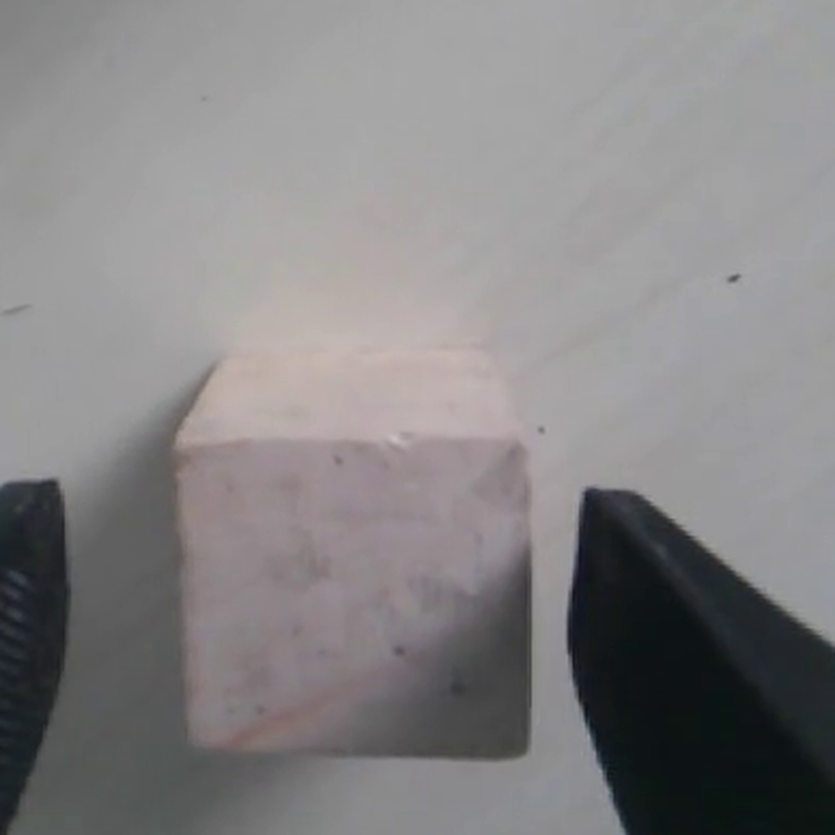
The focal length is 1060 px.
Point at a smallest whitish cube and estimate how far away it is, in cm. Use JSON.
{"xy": [356, 567], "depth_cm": 11.8}
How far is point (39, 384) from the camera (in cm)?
15.9
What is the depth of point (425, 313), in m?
0.15
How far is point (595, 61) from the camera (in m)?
0.14
